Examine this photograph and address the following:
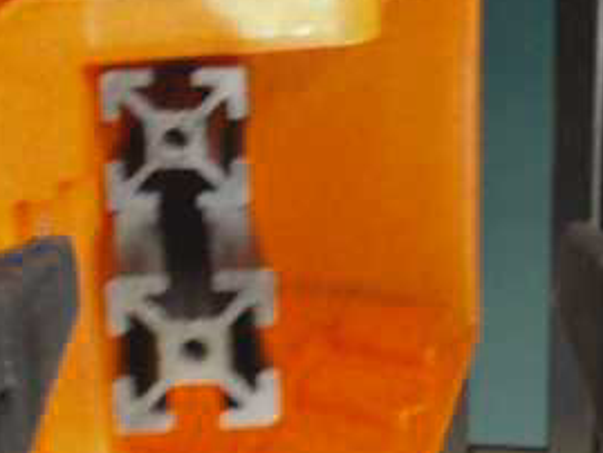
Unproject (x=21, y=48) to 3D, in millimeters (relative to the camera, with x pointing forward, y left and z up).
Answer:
(198, 38, 24)

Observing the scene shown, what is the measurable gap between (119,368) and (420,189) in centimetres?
18.9

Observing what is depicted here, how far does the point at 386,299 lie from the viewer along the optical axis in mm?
368

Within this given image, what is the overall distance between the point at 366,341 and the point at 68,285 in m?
0.195

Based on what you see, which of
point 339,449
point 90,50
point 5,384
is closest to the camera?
point 5,384

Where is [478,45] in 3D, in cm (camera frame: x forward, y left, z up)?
(35.1, -4.3, 4.4)

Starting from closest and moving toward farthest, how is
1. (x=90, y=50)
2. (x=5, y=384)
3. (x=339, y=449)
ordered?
(x=5, y=384) < (x=90, y=50) < (x=339, y=449)

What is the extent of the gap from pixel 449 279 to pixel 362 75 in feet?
0.181

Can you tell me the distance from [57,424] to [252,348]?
45mm

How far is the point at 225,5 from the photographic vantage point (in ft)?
0.664

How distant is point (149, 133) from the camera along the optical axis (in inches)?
8.11

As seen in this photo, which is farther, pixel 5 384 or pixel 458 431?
pixel 458 431

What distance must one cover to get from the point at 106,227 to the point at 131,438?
0.267 feet

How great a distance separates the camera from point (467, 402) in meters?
0.380

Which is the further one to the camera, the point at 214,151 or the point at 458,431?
the point at 458,431

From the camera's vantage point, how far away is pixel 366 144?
0.360 meters

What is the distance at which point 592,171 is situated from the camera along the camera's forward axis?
13.97 inches

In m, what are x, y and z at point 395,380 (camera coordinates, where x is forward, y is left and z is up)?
(0.320, -0.021, -0.034)

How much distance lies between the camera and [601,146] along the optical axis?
1.163 feet

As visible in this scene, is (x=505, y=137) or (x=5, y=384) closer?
(x=5, y=384)

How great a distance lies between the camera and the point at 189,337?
0.177 m

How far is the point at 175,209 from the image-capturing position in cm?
21.0

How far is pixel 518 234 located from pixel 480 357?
3.4 cm
